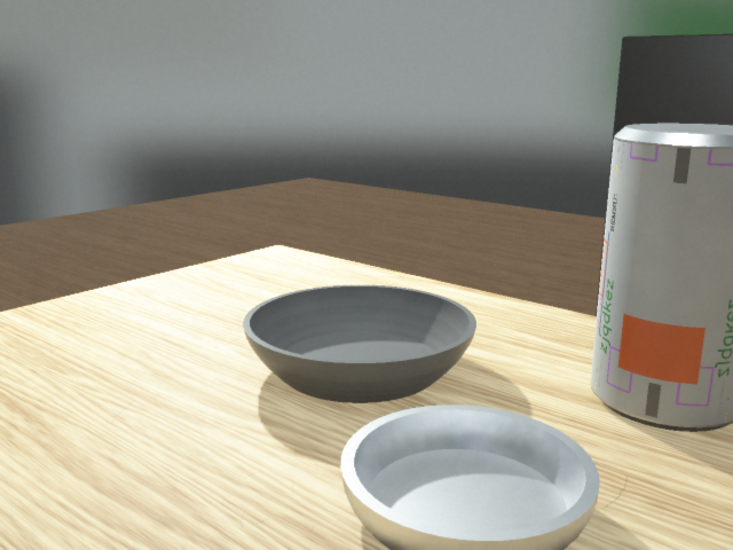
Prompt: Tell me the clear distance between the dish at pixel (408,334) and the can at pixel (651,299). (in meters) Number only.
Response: 0.054

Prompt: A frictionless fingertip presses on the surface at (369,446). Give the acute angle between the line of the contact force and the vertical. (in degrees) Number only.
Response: 80

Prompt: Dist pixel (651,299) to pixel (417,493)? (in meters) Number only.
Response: 0.124

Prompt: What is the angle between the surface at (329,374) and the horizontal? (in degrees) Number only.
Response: 67

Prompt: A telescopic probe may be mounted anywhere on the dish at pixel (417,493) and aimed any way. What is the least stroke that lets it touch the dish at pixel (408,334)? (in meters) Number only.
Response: 0.029

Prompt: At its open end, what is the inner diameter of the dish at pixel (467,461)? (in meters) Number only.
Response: 0.076

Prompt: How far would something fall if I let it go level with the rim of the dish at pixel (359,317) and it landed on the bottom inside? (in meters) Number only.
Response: 0.023

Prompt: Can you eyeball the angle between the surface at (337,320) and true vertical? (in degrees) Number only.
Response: 39

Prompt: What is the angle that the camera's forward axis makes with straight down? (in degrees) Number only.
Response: 74

